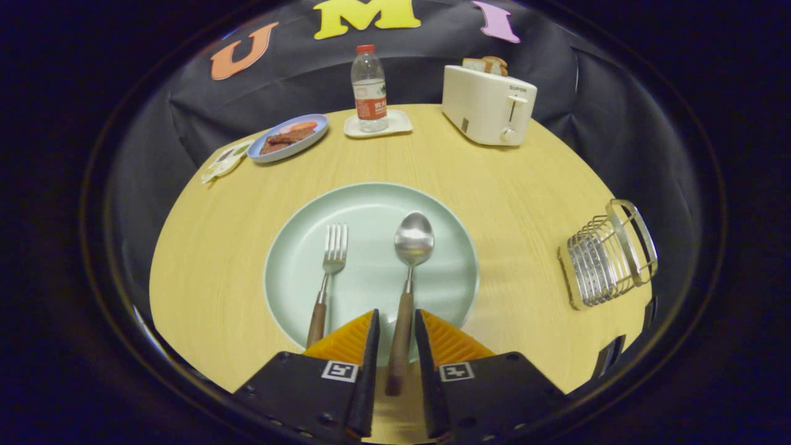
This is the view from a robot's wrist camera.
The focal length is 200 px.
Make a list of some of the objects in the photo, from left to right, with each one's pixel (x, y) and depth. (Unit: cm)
- brown meat steak: [293, 136], 33.6 cm
- blue oval plate: [321, 121], 38.6 cm
- fork with wooden handle: [336, 240], 20.9 cm
- light green plate: [373, 276], 18.6 cm
- white square plate: [398, 122], 38.0 cm
- spoon with wooden handle: [414, 240], 20.0 cm
- white toaster: [489, 109], 24.6 cm

